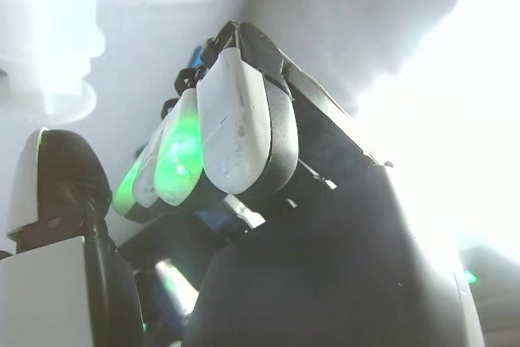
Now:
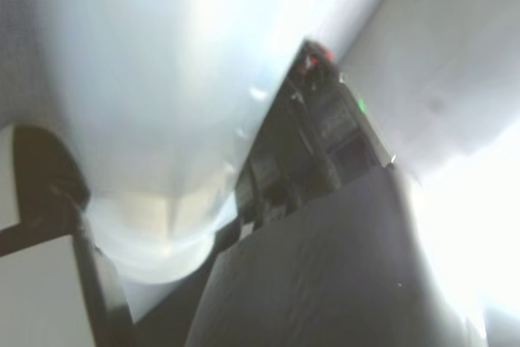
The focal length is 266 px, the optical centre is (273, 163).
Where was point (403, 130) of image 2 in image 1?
[327, 45]
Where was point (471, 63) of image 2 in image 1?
out of view
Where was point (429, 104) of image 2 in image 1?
[348, 17]
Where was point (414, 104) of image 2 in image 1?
[335, 17]
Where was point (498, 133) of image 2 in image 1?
[410, 47]
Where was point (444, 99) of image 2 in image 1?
[362, 10]
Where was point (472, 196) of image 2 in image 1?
[389, 114]
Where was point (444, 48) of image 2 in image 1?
out of view
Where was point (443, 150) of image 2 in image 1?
[362, 67]
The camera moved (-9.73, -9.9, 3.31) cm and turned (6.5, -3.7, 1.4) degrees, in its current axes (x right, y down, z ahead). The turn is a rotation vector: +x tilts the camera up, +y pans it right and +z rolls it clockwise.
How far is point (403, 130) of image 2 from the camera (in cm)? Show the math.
Match in image 1: (327, 45)
Lens distortion: small
Corrected for the turn = (327, 45) rotated by (-6.5, 3.7, -1.4) degrees = (340, 77)
Disparity in x = 340 - 403 = -63 px
Pixels from centre = 340 - 273 = 67 px
Depth = (focal length · move right - pixels from centre · move ahead) / disparity = (266 · (-9.73) - 67 · 3.31) / (-63) = (-2588.18 - 221.77) / (-63) = -2809.95 / (-63) = 44.6 cm
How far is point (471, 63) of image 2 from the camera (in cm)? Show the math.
Match in image 1: out of view, so can't triangulate
Depth by eye ≈ 37.1 cm
